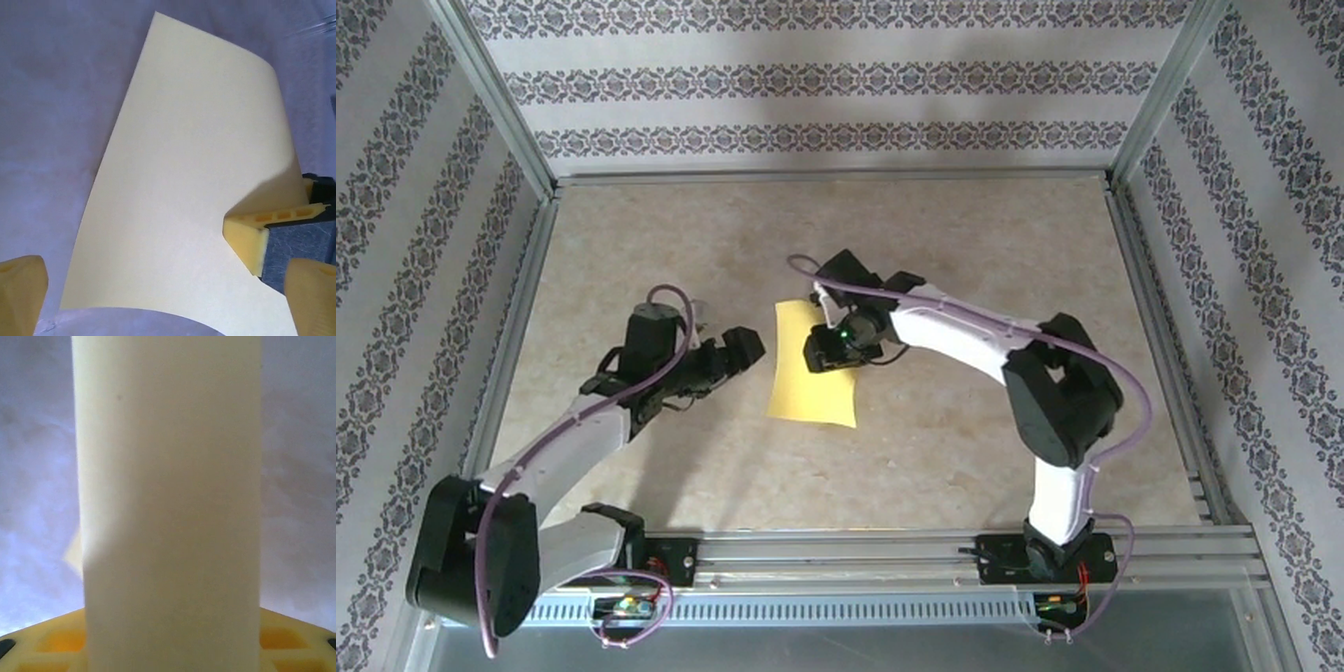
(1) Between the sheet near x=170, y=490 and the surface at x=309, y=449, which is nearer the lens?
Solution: sheet near x=170, y=490
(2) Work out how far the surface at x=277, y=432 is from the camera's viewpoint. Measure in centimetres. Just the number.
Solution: 13.0
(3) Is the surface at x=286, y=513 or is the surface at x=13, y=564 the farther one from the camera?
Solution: surface at x=13, y=564
